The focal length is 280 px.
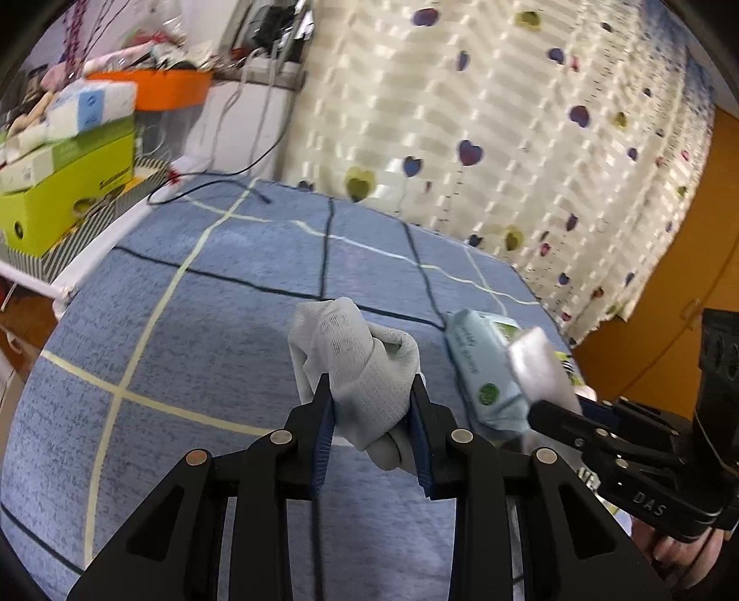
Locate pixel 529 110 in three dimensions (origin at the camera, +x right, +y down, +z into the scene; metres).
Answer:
(0.370, -0.456, 0.451)

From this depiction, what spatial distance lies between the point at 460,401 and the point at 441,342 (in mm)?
82

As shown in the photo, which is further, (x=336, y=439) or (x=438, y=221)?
(x=438, y=221)

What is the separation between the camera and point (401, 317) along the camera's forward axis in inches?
13.68

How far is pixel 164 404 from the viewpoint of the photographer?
166 mm

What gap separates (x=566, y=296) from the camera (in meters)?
0.901

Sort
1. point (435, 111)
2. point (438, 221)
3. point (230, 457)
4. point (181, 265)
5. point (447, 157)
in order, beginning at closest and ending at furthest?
point (230, 457) → point (181, 265) → point (435, 111) → point (447, 157) → point (438, 221)

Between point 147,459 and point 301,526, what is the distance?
118mm

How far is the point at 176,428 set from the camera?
0.521 ft

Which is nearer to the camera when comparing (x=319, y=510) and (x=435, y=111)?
(x=319, y=510)

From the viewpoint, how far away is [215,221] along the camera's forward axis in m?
0.346

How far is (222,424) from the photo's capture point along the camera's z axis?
0.179 metres

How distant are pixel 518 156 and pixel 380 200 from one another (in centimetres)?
35.5

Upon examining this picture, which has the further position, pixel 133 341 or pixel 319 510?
pixel 133 341

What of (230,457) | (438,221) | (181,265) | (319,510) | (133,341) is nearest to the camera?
(230,457)

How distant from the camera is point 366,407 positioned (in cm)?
10.1

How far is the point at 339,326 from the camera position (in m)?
0.114

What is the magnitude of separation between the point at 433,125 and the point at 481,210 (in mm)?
258

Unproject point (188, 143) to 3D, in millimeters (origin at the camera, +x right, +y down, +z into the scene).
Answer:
(-430, -401, 494)

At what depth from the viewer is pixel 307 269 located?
0.347 metres

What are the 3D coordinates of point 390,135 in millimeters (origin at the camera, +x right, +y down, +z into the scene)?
(47, -350, 491)

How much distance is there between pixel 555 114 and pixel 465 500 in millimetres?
801

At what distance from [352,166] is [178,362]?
1.628 ft
